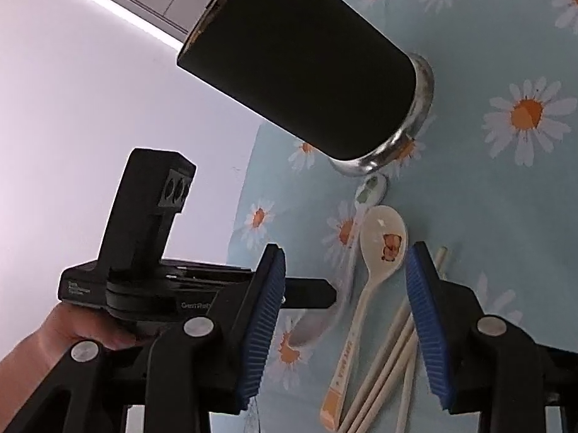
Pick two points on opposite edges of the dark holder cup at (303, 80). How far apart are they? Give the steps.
Real size ≈ 9.9 cm
Endpoints: (276, 124), (351, 8)
Size in the image = √((351 - 276)² + (124 - 8)²) = 138 px
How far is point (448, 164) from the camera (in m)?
0.246
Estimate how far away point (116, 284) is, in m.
0.180
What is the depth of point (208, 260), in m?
1.506
